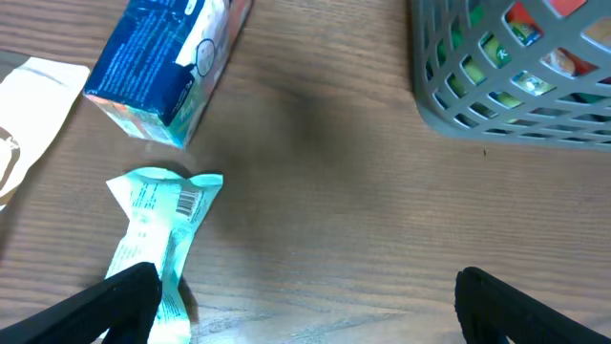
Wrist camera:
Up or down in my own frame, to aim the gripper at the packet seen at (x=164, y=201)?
Down.
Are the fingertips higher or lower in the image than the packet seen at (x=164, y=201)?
Lower.
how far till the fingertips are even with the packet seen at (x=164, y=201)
About 0.111 metres.
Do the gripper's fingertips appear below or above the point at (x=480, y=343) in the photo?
Above.
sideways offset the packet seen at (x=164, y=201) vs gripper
0.098 metres left.
